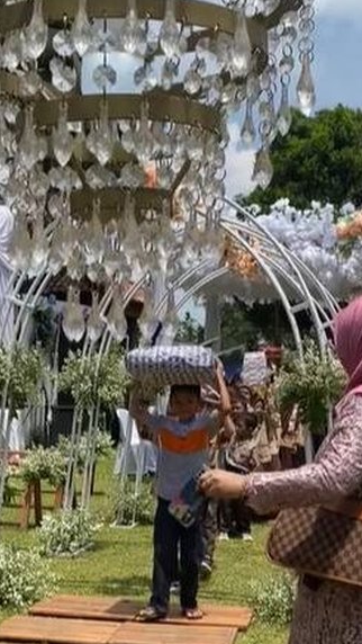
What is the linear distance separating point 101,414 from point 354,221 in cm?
310

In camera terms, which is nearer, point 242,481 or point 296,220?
point 242,481

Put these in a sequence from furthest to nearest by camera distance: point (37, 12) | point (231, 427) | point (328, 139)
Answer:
point (328, 139) > point (231, 427) > point (37, 12)

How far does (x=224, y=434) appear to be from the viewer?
8.27m

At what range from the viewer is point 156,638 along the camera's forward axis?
6183mm

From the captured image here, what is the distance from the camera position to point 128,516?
11.1 meters

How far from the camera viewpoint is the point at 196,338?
19568mm

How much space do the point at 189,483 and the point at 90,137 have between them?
2842 mm

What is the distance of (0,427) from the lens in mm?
7493

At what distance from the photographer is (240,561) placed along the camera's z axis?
9072mm

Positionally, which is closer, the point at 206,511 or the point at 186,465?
the point at 186,465

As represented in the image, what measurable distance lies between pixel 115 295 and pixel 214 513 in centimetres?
293

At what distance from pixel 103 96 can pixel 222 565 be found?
5415 millimetres

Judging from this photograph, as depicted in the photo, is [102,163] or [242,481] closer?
[242,481]

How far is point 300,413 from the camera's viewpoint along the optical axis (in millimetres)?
7170

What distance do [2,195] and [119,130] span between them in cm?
109

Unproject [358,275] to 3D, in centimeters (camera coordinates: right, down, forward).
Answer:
(168, -44, 1064)

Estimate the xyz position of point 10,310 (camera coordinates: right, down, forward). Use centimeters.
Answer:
(-127, -9, 841)

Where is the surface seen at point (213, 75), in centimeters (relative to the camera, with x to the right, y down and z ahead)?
(12, -93, 427)

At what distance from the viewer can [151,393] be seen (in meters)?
7.76

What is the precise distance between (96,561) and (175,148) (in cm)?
504

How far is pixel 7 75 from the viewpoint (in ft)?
14.3

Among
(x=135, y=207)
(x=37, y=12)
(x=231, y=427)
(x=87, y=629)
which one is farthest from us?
(x=231, y=427)
